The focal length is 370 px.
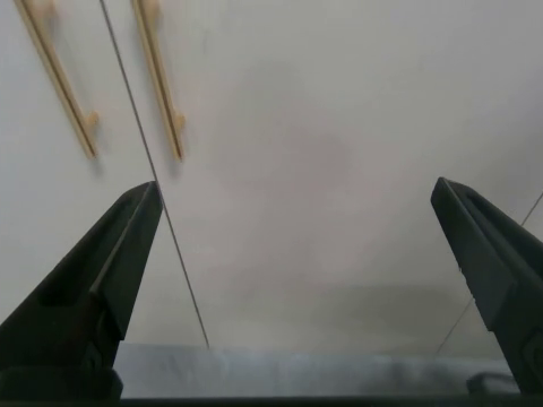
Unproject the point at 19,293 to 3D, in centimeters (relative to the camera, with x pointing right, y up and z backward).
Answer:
(-38.5, -13.8, -56.1)

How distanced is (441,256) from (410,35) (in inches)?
11.42

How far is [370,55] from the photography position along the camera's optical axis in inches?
11.49

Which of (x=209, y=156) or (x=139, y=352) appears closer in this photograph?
(x=209, y=156)

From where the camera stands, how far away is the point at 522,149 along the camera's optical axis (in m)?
0.350

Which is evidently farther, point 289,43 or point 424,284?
point 424,284

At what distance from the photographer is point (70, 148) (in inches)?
14.40

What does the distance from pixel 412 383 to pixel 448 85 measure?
0.659 meters

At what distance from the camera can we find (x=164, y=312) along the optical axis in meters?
0.593

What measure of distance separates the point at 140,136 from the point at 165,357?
59.9 cm

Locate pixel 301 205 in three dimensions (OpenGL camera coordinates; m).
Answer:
(0.033, -0.002, -0.412)

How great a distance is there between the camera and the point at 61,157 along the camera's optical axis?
0.374 m

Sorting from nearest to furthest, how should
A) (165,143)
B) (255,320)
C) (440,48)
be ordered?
(440,48) → (165,143) → (255,320)

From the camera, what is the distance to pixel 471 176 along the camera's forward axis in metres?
0.374

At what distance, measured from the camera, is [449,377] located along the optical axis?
76.6 cm

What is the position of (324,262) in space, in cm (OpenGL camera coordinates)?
(6.8, -7.8, -48.5)

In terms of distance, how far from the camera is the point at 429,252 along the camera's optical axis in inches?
18.16

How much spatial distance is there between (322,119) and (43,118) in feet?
0.844

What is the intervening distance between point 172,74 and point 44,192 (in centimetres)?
21.9

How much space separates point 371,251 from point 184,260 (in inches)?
9.53

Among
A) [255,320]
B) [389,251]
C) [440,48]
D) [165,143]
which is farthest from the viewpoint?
[255,320]

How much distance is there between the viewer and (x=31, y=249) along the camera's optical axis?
48.2 cm

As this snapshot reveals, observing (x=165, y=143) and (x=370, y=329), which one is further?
(x=370, y=329)
